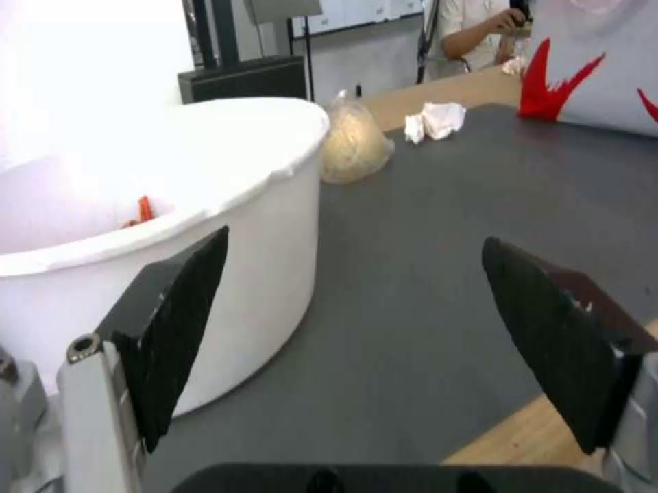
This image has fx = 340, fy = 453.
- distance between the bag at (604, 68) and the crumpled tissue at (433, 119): 20 centimetres
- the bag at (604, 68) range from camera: 39 centimetres
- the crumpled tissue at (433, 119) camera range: 47 centimetres
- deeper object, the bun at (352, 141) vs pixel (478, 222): the bun at (352, 141)
